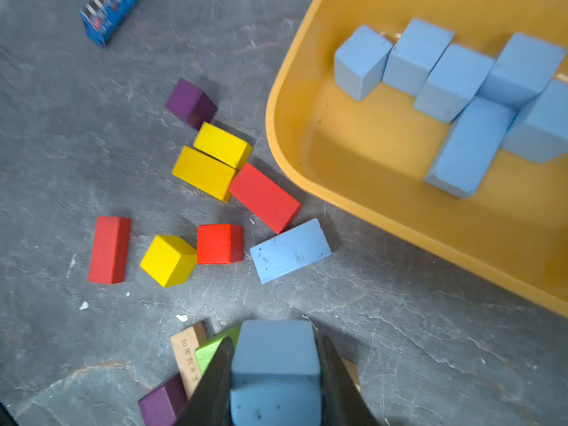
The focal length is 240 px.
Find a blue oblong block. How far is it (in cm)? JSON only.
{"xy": [296, 247], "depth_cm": 18.5}
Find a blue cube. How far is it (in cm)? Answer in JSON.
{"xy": [459, 73], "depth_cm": 15.5}
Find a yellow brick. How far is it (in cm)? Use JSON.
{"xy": [199, 169], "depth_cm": 21.7}
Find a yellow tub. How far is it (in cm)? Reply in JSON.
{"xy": [535, 234], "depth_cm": 15.9}
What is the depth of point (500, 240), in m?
0.16
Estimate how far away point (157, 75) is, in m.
0.26
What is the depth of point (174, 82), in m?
0.26
